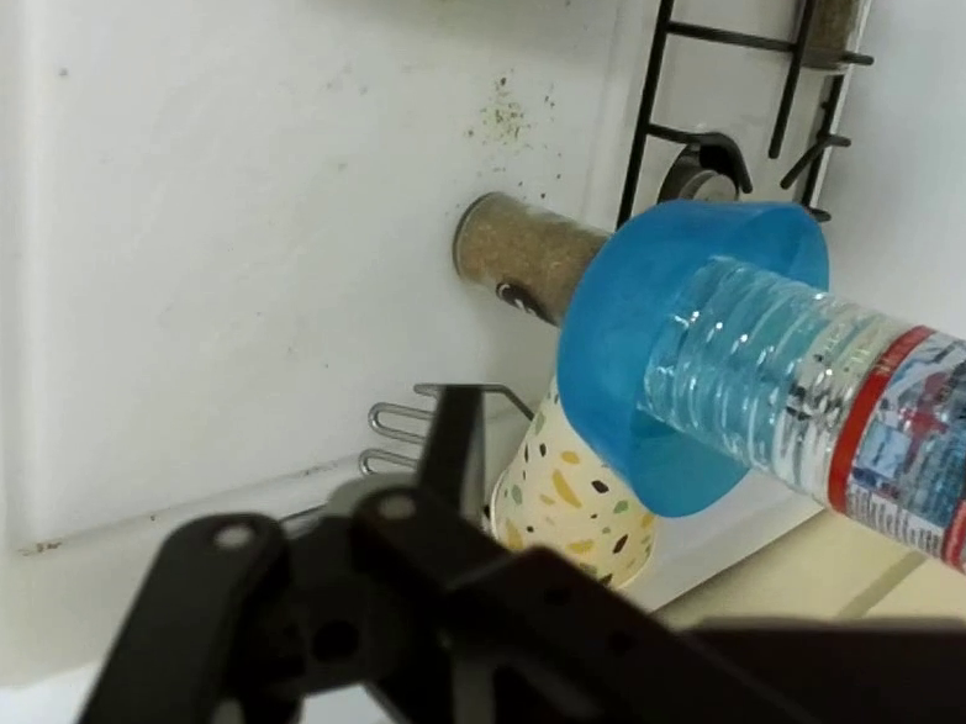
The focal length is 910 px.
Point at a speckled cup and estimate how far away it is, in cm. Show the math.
Position in the image: (564, 508)
Endpoints: (514, 455), (655, 531)
Apparent span = √((655 - 514)² + (531 - 455)²) = 160 px
Physical span ≈ 7.2 cm
Distance = focal length · physical span / apparent span = 910 · 7.2 / 160 = 41.0 cm
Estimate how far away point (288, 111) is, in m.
0.30
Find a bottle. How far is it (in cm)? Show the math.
Position in the image: (827, 391)
Endpoints: (875, 530), (951, 337)
Apparent span = √((951 - 875)² + (530 - 337)²) = 207 px
Physical span ≈ 6.0 cm
Distance = focal length · physical span / apparent span = 910 · 6.0 / 207 = 26.4 cm
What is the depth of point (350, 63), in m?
0.32
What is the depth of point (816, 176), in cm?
68.5
